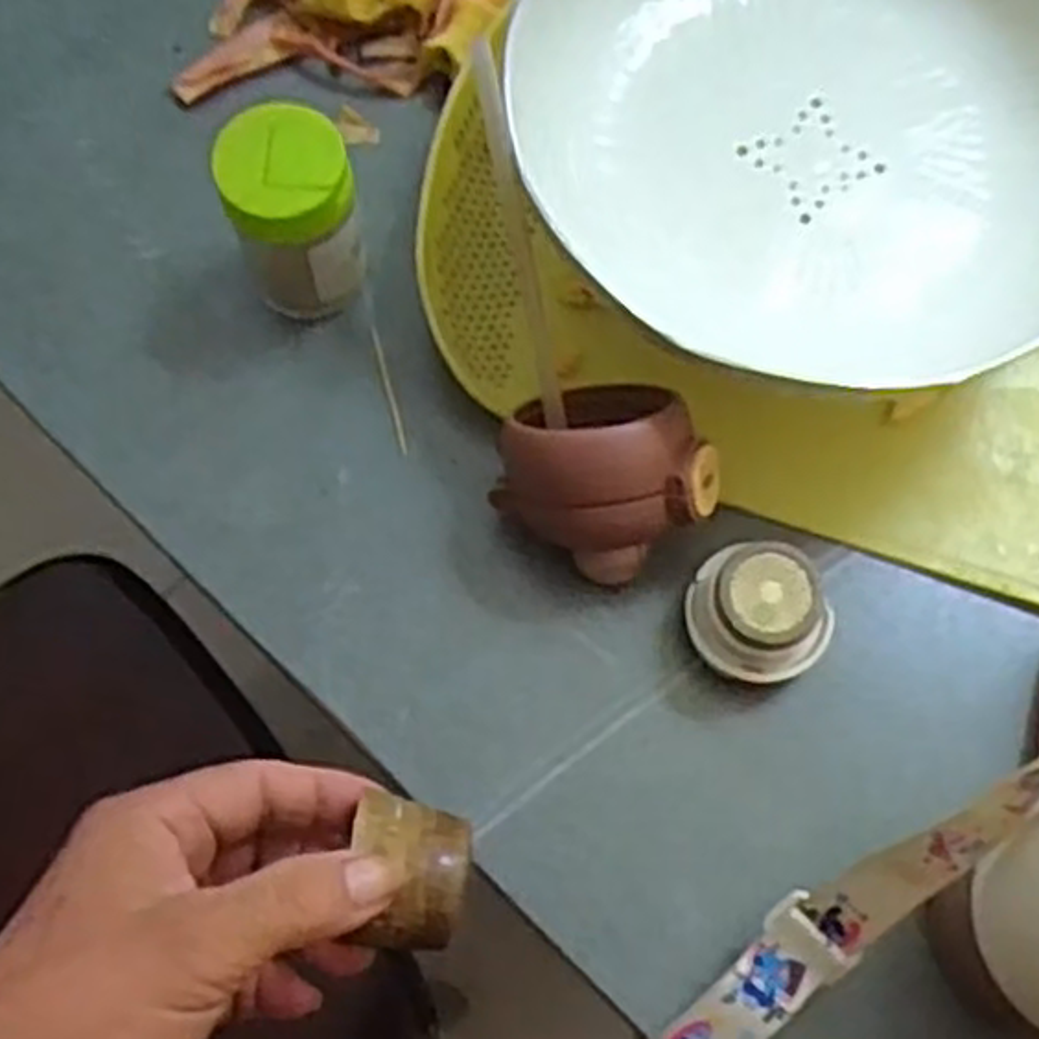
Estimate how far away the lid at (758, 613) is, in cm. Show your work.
Edges: (682, 613), (833, 613)
Physical size ≈ 5.7 cm
Apparent size = 833 - 682 = 151 px
Focal length ≈ 1270 px
Distance = focal length · physical size / apparent size = 1270 · 5.7 / 151 = 47.9 cm
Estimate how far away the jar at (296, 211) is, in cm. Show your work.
Edges: (259, 104), (334, 315)
Physical size ≈ 9.1 cm
Apparent size = √((334 - 259)² + (315 - 104)²) = 224 px
Distance = focal length · physical size / apparent size = 1270 · 9.1 / 224 = 51.6 cm
